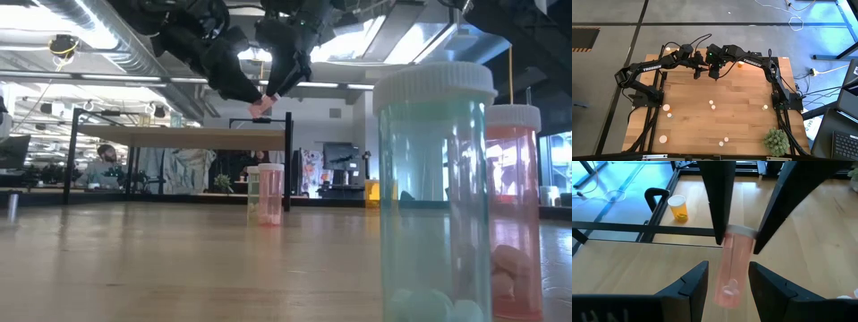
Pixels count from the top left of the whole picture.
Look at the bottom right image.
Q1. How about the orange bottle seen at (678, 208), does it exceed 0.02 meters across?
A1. yes

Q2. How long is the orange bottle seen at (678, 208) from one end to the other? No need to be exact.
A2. 7 centimeters

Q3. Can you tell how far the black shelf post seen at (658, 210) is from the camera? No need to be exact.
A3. 42 centimeters

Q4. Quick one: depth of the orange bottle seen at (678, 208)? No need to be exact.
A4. 37 centimeters

